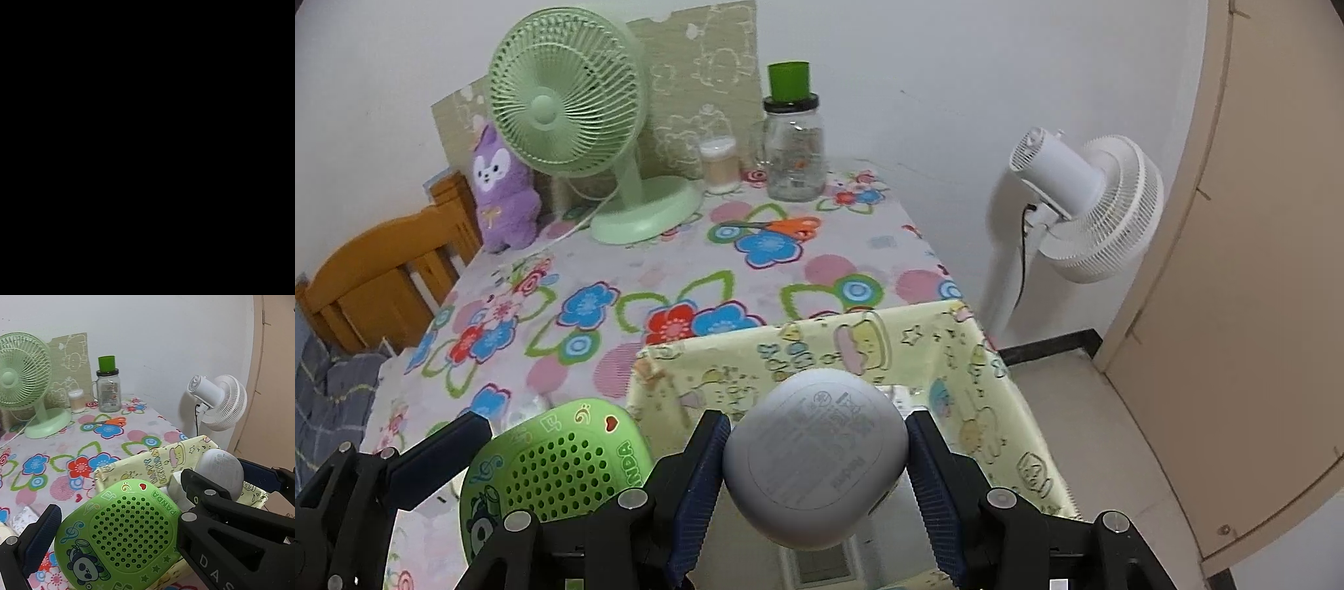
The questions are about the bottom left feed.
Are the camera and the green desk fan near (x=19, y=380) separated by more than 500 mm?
no

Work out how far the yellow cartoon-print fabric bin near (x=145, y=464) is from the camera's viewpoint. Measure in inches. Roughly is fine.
about 9 in

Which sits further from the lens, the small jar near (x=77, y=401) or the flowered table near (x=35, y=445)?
the small jar

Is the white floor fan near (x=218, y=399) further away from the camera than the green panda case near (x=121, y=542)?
yes

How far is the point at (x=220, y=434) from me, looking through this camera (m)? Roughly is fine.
about 1.26 m

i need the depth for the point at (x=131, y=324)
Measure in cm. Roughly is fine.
about 53 cm

